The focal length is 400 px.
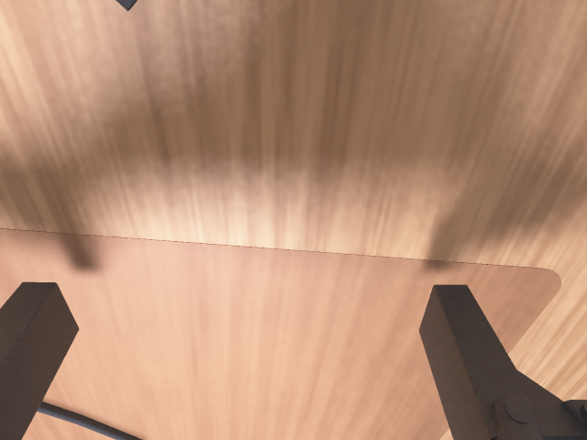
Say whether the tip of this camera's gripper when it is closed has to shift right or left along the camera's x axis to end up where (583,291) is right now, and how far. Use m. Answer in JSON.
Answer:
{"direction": "right", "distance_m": 0.110}

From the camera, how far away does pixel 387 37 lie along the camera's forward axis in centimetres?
8.3

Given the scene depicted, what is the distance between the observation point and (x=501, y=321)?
0.144m

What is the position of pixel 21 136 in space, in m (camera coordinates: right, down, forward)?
(-0.065, -0.020, 0.096)

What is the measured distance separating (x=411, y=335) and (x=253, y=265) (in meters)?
0.068

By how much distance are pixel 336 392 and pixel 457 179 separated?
11.4 centimetres

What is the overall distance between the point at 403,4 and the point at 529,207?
67 millimetres

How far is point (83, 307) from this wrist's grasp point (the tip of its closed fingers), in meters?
0.065

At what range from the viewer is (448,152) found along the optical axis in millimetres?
100

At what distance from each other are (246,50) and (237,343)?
10.6cm

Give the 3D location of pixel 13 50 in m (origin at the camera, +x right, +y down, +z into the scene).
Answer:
(-0.059, -0.035, 0.083)

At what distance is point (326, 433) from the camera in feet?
0.656

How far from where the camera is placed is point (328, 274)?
127 mm

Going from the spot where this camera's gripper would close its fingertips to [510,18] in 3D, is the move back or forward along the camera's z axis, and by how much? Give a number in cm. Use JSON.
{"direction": "back", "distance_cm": 3.0}

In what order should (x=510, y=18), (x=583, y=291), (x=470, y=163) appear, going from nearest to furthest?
(x=510, y=18), (x=470, y=163), (x=583, y=291)

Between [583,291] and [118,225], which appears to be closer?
[118,225]

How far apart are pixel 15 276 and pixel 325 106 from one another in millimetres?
110

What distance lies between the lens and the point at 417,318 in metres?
0.142

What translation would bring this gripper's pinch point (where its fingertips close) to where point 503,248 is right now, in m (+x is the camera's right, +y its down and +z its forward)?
(0.076, -0.016, 0.010)

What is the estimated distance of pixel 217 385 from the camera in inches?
6.68

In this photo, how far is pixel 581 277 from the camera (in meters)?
0.130

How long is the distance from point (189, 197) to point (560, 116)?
0.094 m

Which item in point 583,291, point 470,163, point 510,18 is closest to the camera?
point 510,18

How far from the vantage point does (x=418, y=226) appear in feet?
0.378

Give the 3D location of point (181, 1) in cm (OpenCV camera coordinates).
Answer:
(-2.2, -4.3, 7.8)

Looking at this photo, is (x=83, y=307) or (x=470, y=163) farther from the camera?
(x=83, y=307)
